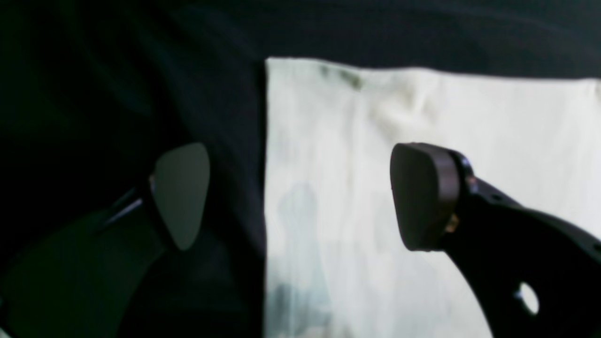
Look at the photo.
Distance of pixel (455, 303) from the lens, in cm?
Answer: From the viewpoint of this photo, pixel (455, 303) is 19.6 cm away.
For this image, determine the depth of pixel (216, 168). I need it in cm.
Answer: The range from the camera to pixel (216, 168) is 18.7 cm.
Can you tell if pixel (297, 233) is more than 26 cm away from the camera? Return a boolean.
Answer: False
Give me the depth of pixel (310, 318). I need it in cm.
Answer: Pixel (310, 318) appears at a camera distance of 18.0 cm.
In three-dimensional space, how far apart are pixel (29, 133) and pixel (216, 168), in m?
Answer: The actual distance between pixel (29, 133) and pixel (216, 168) is close to 0.125 m.
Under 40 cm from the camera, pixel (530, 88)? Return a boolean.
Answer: True
